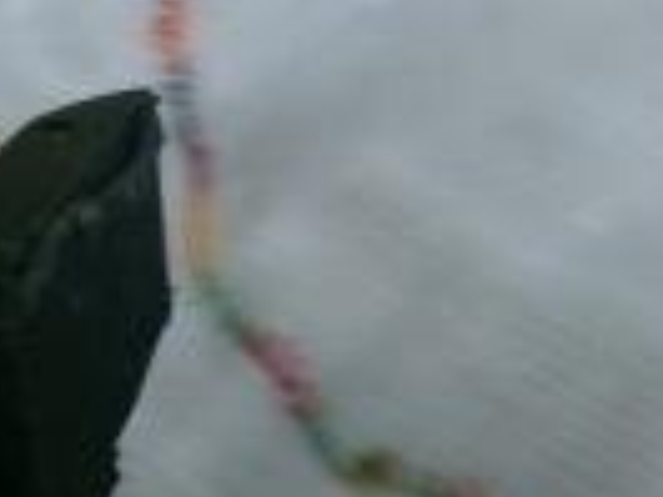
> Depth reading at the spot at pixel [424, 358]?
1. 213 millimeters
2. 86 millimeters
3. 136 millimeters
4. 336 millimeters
3
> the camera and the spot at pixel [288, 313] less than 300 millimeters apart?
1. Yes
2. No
1
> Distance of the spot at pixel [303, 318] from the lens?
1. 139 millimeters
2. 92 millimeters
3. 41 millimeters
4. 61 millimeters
1
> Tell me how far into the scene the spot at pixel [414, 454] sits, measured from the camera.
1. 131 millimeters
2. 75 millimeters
1
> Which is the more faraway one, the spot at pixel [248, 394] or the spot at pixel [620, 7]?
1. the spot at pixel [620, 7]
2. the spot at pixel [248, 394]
1
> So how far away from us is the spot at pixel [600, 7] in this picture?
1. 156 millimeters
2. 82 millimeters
1
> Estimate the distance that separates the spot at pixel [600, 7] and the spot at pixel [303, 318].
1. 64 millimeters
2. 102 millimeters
1
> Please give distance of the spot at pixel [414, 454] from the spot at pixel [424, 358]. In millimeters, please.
12 millimeters
